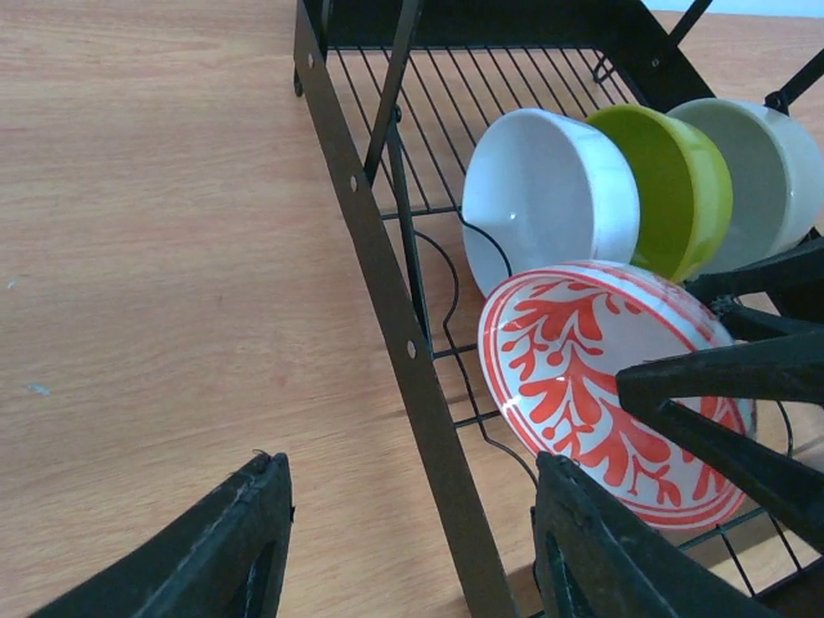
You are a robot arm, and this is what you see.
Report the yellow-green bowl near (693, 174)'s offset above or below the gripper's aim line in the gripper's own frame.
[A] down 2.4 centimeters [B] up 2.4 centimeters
B

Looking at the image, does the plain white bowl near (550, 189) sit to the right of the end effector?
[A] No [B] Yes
B

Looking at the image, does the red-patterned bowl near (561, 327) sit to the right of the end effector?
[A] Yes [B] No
A

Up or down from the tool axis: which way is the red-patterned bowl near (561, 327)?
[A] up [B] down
B

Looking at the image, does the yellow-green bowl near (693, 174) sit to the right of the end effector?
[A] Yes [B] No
A

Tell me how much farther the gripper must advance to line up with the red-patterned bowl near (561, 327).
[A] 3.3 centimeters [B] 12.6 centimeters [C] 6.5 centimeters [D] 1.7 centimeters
B

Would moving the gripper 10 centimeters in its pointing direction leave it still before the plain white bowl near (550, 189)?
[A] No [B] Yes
B

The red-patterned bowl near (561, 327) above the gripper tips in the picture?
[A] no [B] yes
B

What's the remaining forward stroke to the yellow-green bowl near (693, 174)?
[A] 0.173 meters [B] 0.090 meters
A

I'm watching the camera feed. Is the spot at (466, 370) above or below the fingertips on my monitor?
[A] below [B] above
B

